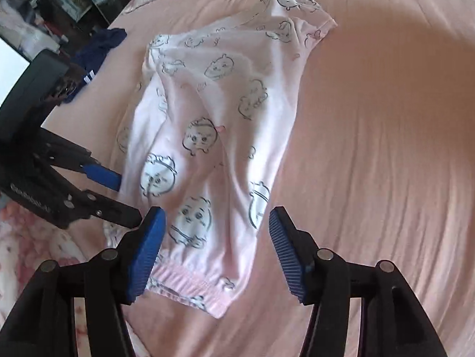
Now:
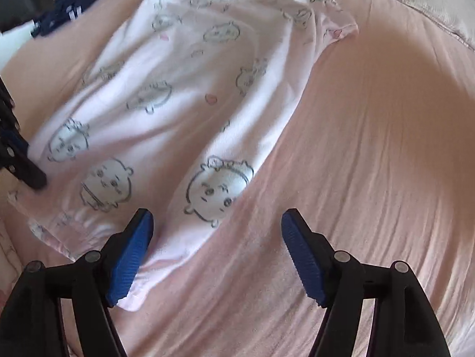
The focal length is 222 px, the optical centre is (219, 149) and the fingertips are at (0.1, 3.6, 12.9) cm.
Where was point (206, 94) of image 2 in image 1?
[218, 126]
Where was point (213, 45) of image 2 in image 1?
[215, 81]
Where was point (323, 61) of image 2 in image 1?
[311, 66]
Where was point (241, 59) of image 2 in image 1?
[239, 87]
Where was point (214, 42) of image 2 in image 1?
[215, 77]
